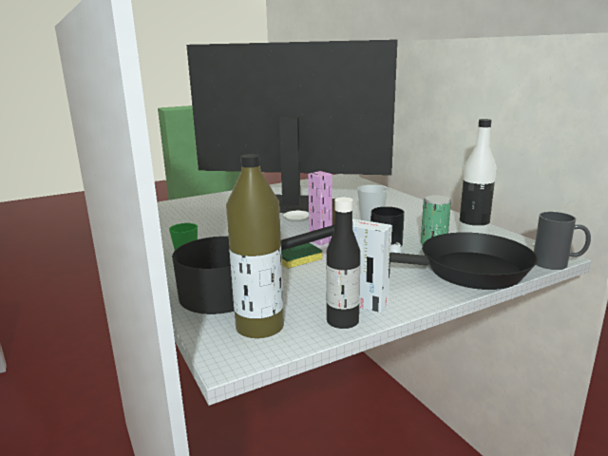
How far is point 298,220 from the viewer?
1.414m

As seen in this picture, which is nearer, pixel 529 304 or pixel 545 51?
pixel 545 51

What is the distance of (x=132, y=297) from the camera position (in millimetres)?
843

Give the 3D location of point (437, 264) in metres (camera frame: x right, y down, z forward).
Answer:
(0.280, 0.077, 1.022)

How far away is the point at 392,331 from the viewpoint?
87.5cm

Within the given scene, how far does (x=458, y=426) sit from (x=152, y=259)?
1.513 m

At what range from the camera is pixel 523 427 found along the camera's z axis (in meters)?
1.478

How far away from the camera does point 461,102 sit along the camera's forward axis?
1.466m

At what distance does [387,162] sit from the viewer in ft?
4.812

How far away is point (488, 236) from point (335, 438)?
992 mm

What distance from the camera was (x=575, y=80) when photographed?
1.148 meters

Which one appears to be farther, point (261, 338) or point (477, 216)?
point (477, 216)

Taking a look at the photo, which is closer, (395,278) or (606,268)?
(395,278)

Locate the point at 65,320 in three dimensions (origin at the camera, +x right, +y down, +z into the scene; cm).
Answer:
(-125.4, 48.6, 256.1)

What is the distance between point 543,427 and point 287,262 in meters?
0.935

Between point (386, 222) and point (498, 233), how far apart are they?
33.9cm

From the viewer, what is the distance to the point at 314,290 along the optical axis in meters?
1.013
